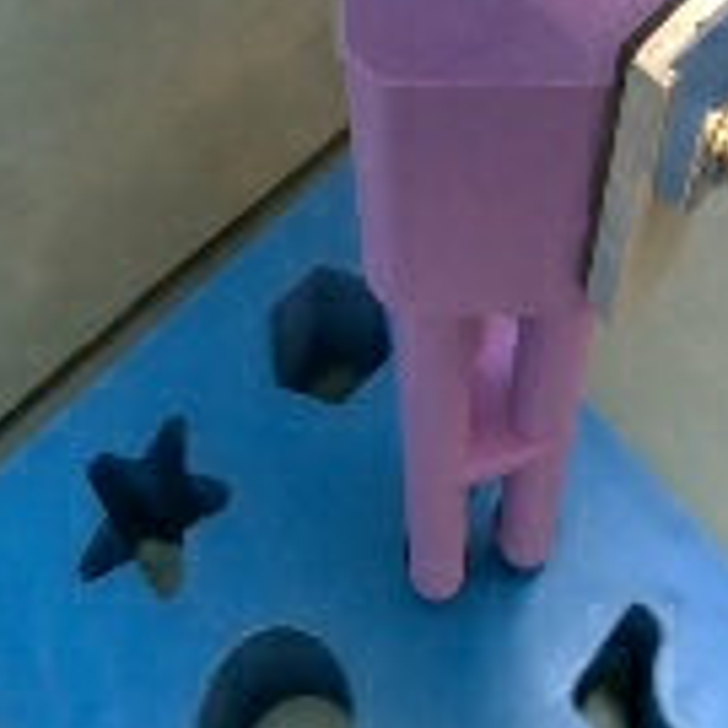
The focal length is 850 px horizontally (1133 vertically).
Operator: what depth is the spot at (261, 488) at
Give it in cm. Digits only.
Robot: 26.3
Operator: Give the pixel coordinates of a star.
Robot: (137, 504)
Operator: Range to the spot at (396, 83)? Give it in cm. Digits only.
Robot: 11.4
